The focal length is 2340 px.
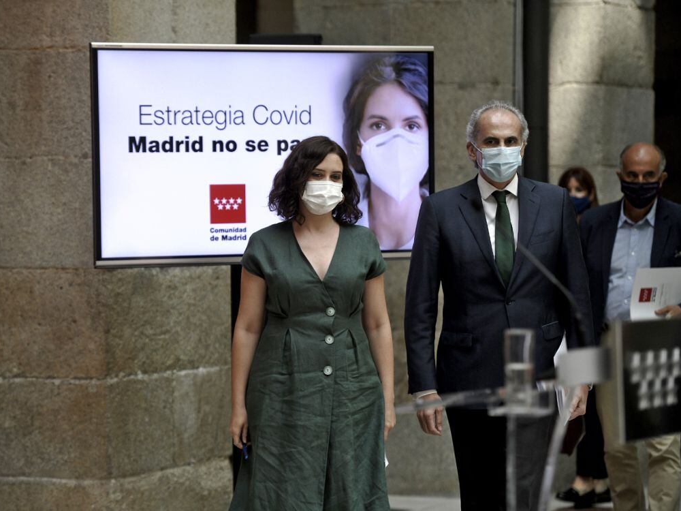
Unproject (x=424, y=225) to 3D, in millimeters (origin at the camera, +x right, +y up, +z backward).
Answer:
(320, 113, -8886)

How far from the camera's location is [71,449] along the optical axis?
438 inches

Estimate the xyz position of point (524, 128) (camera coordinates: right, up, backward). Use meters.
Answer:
(0.70, 0.48, -8.83)

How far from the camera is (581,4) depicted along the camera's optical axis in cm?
1538

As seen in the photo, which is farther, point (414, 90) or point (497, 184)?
point (414, 90)

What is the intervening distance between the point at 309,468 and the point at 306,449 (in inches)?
2.8

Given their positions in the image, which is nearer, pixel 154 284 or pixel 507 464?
pixel 507 464

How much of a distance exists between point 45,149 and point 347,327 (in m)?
2.79

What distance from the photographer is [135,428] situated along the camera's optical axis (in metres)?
11.3

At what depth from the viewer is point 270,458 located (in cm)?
876

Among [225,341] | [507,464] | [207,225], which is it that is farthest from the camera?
[225,341]

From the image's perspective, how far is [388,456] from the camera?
14.7 metres

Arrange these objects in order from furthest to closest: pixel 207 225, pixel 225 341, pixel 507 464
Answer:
1. pixel 225 341
2. pixel 207 225
3. pixel 507 464

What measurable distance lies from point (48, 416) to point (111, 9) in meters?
1.96

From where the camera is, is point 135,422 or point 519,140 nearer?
point 519,140

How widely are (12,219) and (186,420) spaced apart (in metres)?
1.37

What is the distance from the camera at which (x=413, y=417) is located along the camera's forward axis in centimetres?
1439

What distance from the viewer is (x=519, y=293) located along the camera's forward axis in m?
8.54

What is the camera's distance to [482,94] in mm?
14299

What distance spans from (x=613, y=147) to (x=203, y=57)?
6.39 metres

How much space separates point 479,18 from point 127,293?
404cm

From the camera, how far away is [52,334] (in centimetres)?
1111

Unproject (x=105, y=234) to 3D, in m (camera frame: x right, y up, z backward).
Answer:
(-0.99, 0.09, -9.80)
